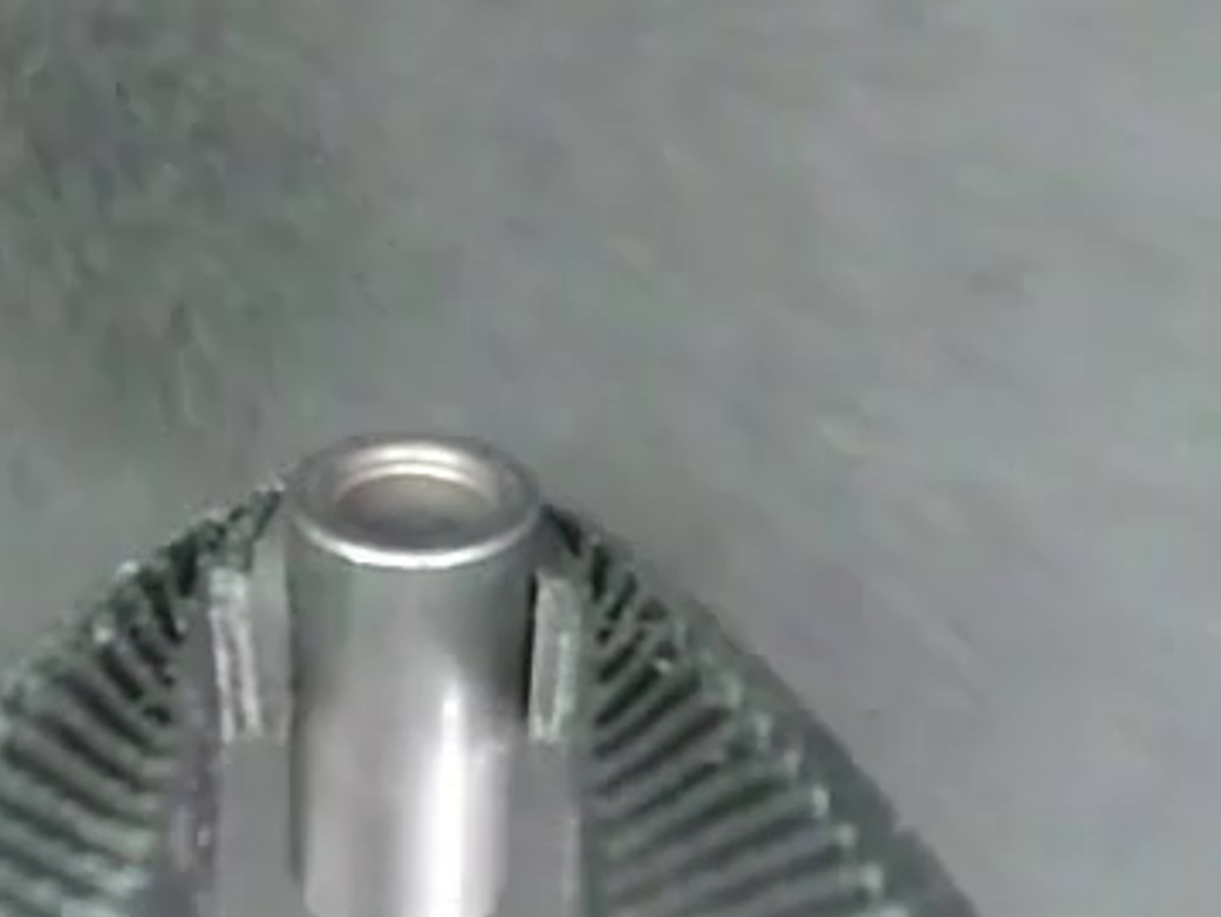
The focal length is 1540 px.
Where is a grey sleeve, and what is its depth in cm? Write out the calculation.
Location: (404, 703)
Opposite edges: (295, 693), (530, 693)
Span in pixels = 530 - 295 = 235 px
Actual span: about 1.8 cm
Depth = focal length * actual span / span in pixels = 1540 * 1.8 / 235 = 11.8 cm
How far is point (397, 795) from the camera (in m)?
0.119
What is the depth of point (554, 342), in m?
0.143
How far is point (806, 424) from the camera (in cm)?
14.6
